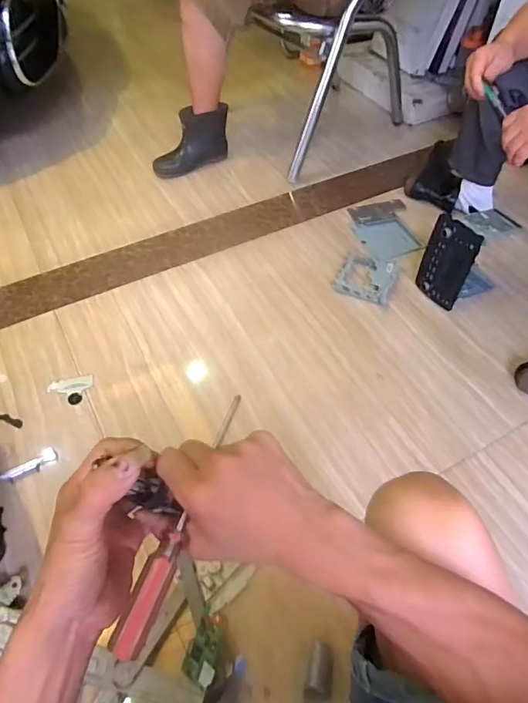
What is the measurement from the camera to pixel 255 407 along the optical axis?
39.97 inches

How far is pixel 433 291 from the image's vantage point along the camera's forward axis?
46.39 inches

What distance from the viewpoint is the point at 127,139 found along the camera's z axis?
1.67 metres

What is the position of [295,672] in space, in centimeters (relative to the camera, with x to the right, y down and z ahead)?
(4.7, 48.0, 71.9)

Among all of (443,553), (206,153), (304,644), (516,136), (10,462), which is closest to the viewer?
(443,553)

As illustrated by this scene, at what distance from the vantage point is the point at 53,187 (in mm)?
1519

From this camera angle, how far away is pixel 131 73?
2.05 meters

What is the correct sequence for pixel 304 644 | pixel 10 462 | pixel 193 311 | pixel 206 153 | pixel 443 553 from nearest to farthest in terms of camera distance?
pixel 443 553, pixel 304 644, pixel 10 462, pixel 193 311, pixel 206 153

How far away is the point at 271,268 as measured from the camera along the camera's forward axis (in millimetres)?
1267

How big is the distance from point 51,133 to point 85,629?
72.30 inches

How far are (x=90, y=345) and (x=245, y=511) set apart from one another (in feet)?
2.95

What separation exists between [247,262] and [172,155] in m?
0.54

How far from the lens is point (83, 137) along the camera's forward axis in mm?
1697

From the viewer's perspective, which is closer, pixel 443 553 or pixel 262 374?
pixel 443 553

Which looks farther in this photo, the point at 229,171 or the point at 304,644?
the point at 229,171

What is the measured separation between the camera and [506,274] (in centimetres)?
122.6

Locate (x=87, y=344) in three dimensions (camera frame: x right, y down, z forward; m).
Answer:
(-0.414, -0.015, 1.129)

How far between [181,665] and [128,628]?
511 millimetres

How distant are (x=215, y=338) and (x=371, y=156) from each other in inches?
34.93

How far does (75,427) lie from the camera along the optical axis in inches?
38.82

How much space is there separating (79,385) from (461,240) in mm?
901

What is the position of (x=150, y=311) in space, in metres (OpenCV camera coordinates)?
(-0.280, -0.098, 1.185)

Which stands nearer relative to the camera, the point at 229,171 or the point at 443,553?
the point at 443,553
